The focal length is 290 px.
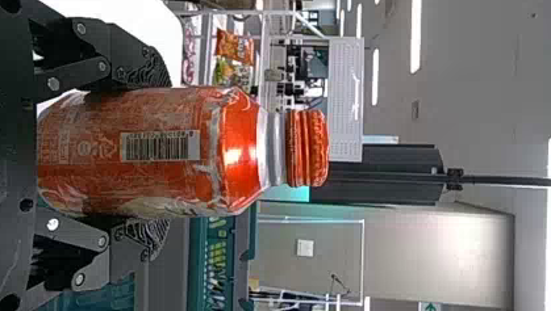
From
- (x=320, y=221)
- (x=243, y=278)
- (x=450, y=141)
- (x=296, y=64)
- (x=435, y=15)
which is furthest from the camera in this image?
(x=296, y=64)

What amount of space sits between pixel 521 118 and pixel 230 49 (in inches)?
86.86

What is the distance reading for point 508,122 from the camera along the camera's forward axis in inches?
89.15

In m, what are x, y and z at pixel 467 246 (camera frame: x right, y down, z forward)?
(1.450, 0.686, 2.140)

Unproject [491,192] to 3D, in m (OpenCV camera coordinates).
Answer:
(1.825, 0.312, 2.395)

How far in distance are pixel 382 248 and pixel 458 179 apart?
0.991 m

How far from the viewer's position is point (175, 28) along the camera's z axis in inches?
28.21

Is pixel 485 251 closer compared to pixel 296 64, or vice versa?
pixel 485 251

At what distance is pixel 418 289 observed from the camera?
2173 mm

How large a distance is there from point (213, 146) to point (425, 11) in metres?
4.887

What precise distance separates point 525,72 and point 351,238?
5.973ft

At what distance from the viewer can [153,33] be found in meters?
0.625

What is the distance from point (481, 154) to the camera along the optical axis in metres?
2.557

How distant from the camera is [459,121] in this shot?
9.701ft

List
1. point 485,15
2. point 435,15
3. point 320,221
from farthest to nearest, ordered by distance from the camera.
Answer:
point 435,15 → point 485,15 → point 320,221

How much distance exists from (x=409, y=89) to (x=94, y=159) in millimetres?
4853

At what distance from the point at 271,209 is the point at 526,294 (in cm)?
189.4

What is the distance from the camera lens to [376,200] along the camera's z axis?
1.593 m

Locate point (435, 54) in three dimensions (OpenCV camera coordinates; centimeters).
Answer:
(204.6, -129.5, 360.4)

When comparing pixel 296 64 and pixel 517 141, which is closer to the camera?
pixel 517 141

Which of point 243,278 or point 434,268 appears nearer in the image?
point 243,278

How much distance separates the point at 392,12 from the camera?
549.8 centimetres

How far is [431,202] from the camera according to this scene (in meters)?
1.568
